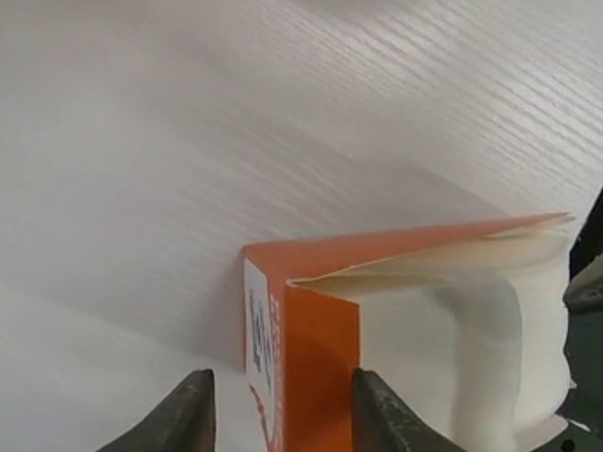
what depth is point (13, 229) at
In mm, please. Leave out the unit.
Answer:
266
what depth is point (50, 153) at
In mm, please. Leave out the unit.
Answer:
268
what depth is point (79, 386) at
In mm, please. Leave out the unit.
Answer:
269
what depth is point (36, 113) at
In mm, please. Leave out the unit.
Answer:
268
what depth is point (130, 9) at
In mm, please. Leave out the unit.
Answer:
273
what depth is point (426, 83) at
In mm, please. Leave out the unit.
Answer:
290
